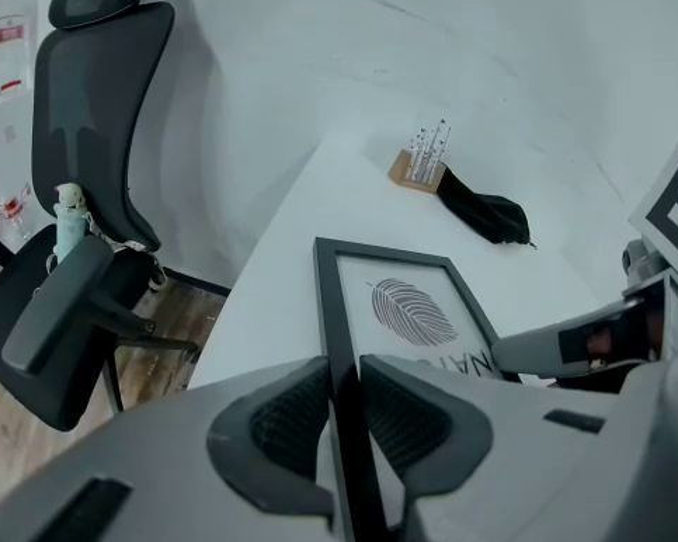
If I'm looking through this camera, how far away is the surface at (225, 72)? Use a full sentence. The surface at (225, 72) is at a depth of 315 millimetres.
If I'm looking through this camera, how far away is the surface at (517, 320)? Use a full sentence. The surface at (517, 320) is at a depth of 213 millimetres.
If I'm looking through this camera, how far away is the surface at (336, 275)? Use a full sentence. The surface at (336, 275) is at a depth of 155 millimetres.
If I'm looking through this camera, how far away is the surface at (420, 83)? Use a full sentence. The surface at (420, 83) is at a depth of 318 millimetres.
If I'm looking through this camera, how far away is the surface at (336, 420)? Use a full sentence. The surface at (336, 420) is at a depth of 105 millimetres.
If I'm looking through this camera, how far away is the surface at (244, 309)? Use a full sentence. The surface at (244, 309) is at a depth of 128 millimetres.
